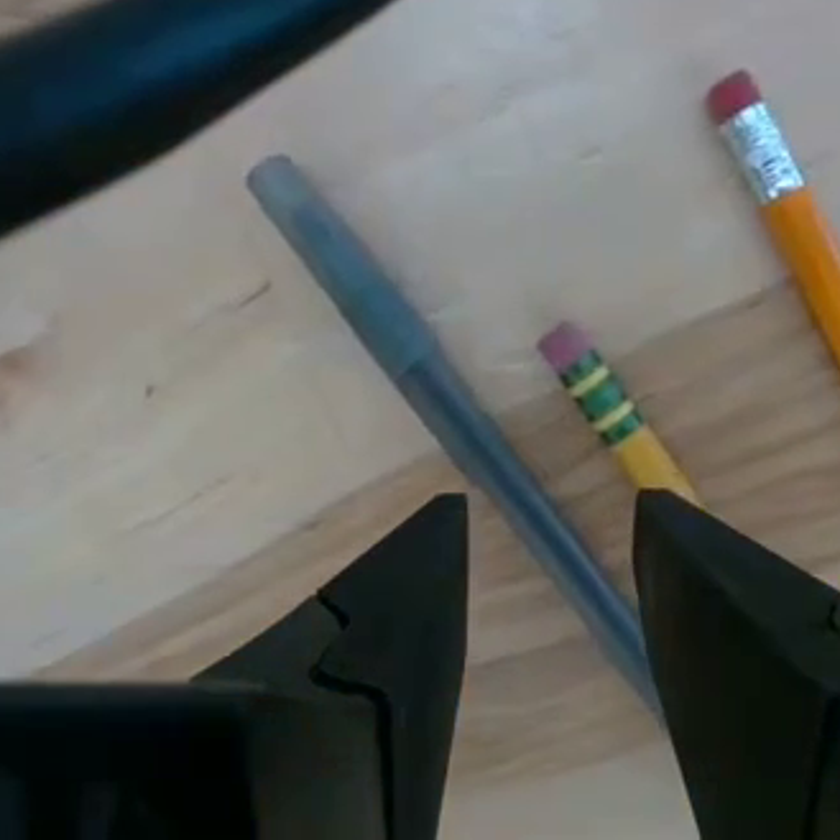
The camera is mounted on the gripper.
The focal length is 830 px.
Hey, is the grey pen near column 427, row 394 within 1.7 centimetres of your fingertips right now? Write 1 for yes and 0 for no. 0
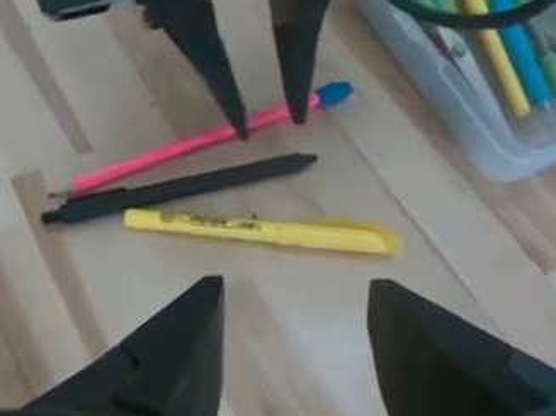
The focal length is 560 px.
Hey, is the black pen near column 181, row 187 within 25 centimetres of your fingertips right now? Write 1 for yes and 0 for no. 1
